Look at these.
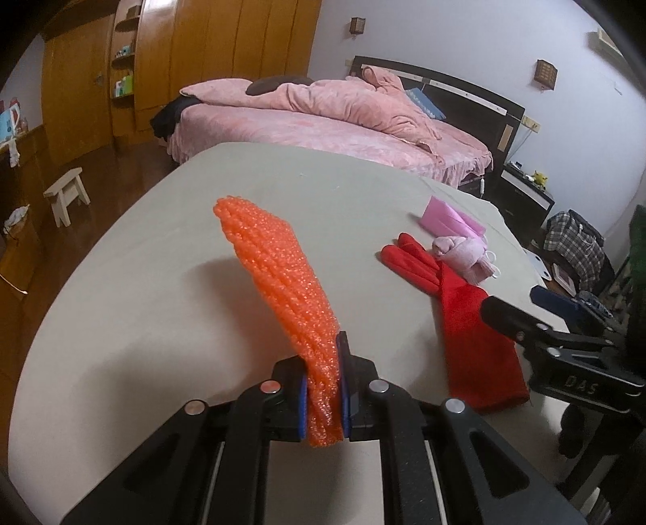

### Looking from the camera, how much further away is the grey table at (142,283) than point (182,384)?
The grey table at (142,283) is farther by 4.2 centimeters.

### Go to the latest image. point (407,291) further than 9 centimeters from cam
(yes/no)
Yes.

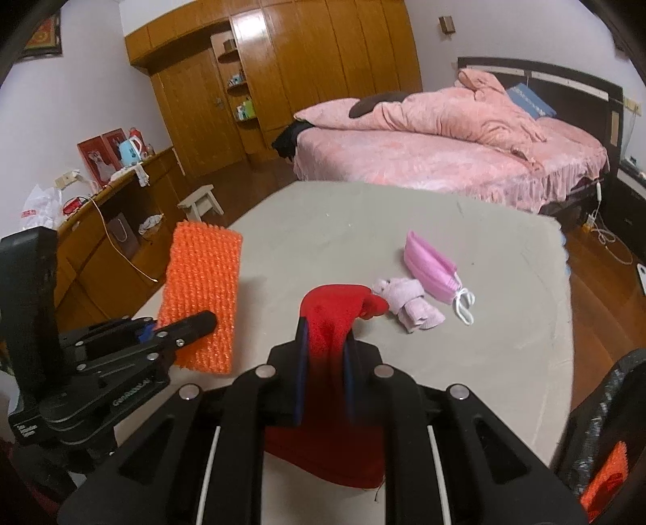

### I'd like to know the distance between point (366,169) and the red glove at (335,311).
My estimate is 63.9 centimeters.

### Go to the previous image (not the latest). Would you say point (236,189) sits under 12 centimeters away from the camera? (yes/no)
No.

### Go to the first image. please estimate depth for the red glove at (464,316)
Roughly 17.4 centimeters.

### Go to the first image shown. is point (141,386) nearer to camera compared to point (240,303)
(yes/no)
Yes.

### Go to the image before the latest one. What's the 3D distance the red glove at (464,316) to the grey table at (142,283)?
Best guess: 25.9 centimeters.

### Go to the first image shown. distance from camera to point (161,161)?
About 157.4 centimeters.

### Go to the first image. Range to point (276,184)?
About 29.6 centimeters.

